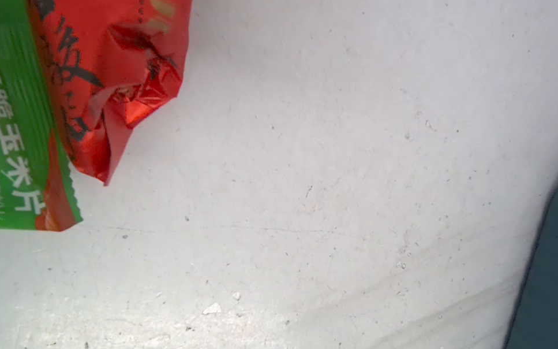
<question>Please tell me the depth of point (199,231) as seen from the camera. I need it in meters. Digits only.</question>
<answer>0.181</answer>
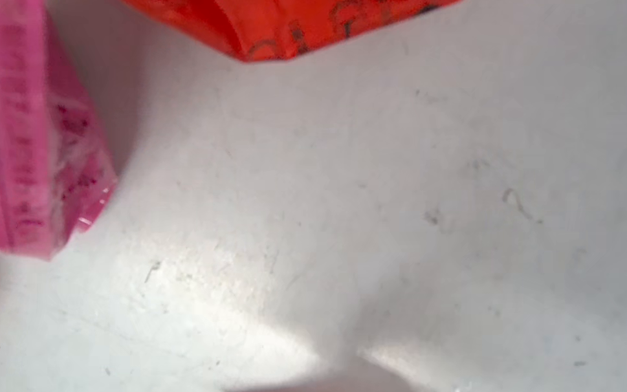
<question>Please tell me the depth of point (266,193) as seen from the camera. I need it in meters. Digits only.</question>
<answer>0.098</answer>
